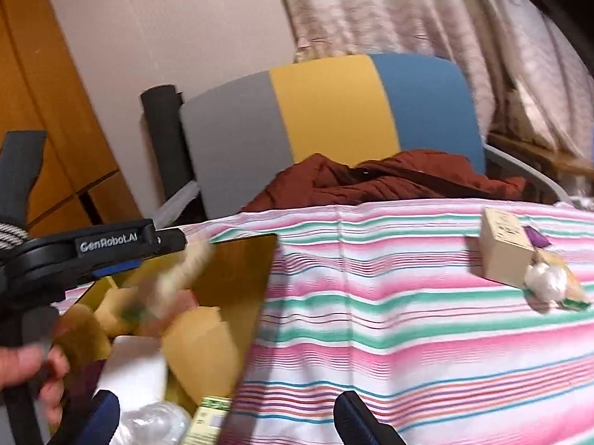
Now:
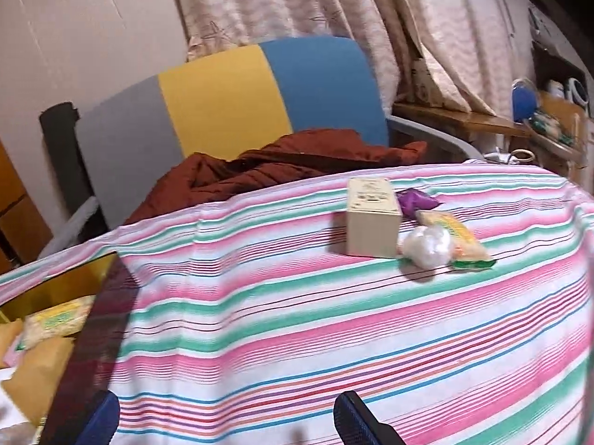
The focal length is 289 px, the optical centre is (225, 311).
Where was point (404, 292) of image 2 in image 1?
[531, 318]
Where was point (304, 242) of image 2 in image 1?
[447, 259]
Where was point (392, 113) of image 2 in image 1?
[488, 142]
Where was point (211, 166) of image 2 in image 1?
[332, 169]
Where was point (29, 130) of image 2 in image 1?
[127, 107]
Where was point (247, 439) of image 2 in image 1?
[429, 433]
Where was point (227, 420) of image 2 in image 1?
[406, 415]
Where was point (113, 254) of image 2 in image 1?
[267, 236]
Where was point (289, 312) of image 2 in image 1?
[450, 322]
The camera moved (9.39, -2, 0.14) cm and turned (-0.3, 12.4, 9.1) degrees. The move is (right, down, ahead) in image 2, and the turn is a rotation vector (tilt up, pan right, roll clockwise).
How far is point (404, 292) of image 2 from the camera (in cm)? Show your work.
In image 1: (531, 318)
Lens distortion: too large to triangulate
Estimated depth ≈ 20.5 cm
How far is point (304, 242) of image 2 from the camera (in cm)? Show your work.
In image 1: (447, 259)
Lens distortion: too large to triangulate
Estimated depth ≈ 29.4 cm
